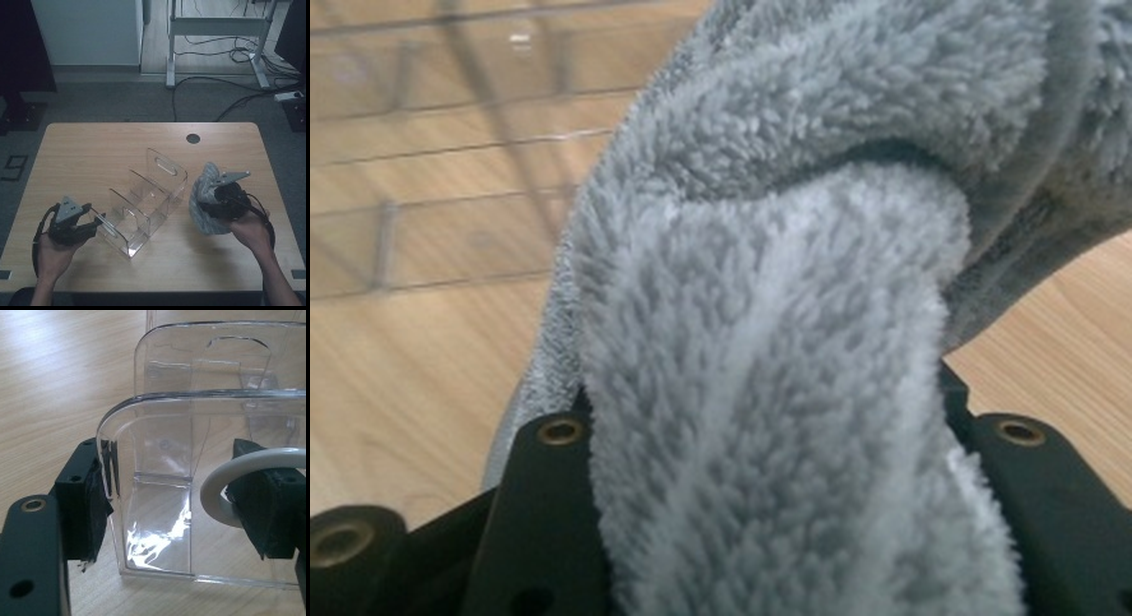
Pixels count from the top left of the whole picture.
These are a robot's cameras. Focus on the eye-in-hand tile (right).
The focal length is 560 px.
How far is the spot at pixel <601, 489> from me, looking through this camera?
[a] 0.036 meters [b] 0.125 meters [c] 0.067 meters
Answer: c
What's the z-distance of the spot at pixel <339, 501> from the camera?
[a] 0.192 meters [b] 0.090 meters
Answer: a
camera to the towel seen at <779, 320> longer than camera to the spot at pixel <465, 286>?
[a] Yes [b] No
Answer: b
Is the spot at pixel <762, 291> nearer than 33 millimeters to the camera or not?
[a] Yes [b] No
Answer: b
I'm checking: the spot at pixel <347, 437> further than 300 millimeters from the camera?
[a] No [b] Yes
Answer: a
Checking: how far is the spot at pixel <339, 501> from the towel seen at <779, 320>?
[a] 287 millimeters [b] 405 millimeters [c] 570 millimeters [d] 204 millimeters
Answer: d
